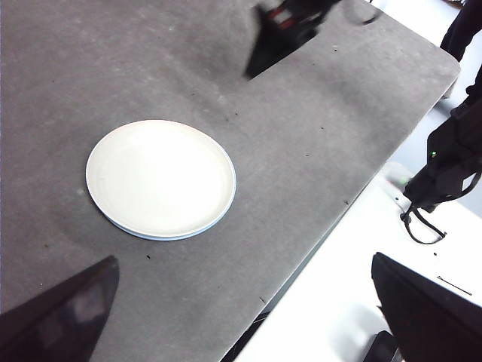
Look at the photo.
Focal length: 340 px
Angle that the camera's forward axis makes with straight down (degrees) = 35
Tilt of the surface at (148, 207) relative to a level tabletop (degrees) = 0
